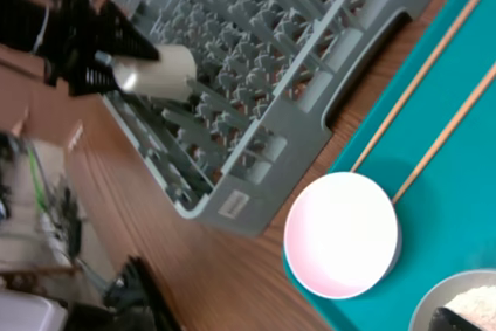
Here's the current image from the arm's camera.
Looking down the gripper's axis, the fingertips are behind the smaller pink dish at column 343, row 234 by 0.27 meters.
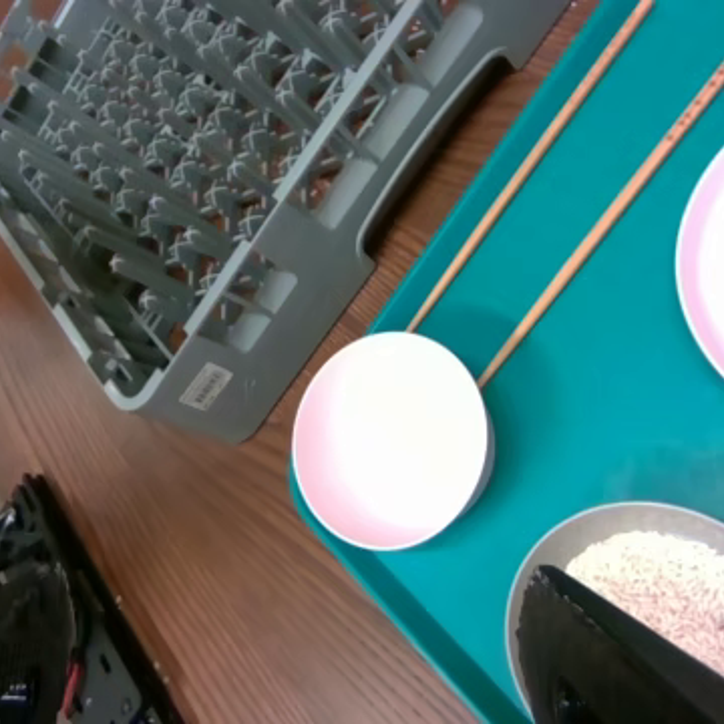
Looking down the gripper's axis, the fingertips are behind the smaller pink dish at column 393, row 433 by 0.27 meters.
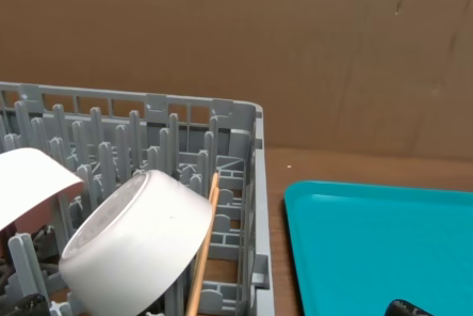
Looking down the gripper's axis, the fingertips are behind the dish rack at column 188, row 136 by 0.43 meters.
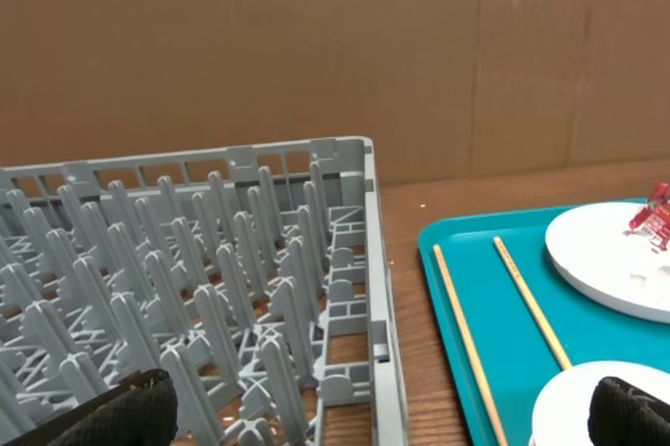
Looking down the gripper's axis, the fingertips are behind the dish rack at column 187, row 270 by 0.26 meters.
